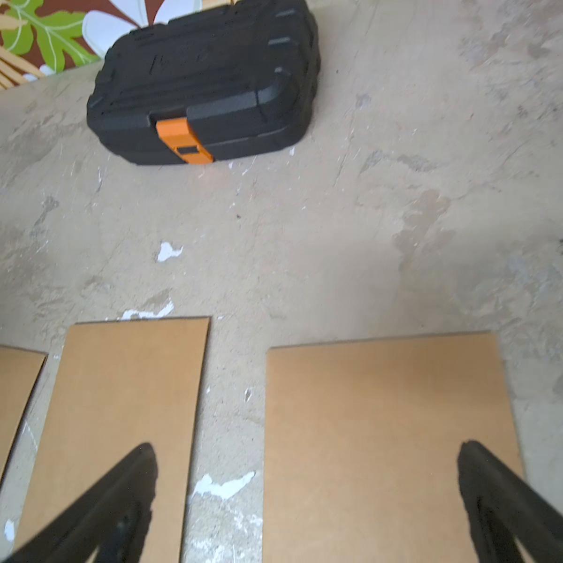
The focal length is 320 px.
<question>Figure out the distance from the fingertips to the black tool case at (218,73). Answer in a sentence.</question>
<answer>The black tool case at (218,73) lies roughly 32.3 centimetres from the fingertips.</answer>
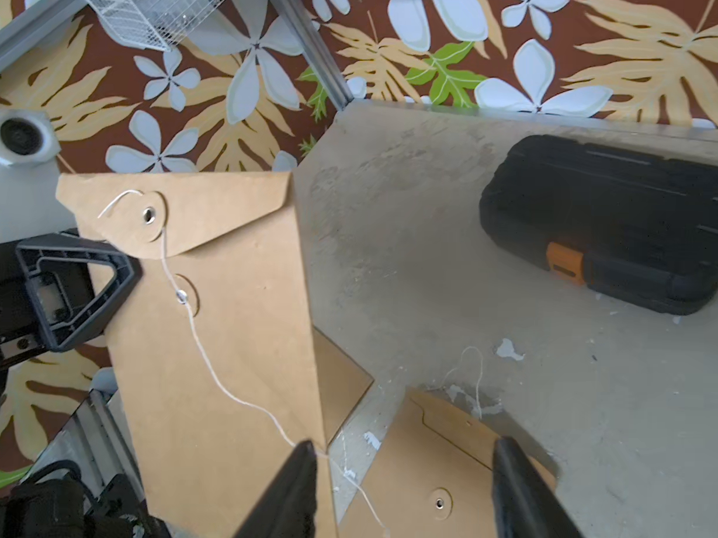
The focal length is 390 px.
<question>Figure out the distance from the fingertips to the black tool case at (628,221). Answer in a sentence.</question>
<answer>The black tool case at (628,221) lies roughly 37.4 centimetres from the fingertips.</answer>
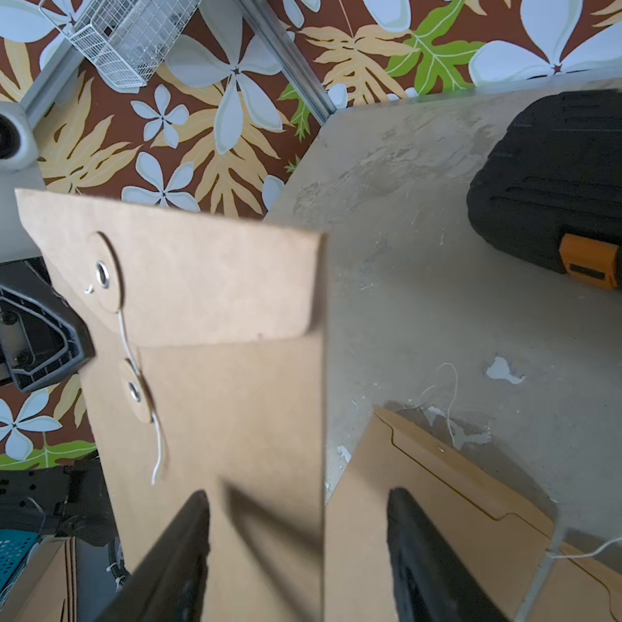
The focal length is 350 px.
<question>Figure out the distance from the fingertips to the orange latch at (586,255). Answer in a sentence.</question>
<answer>The orange latch at (586,255) lies roughly 30.1 centimetres from the fingertips.</answer>
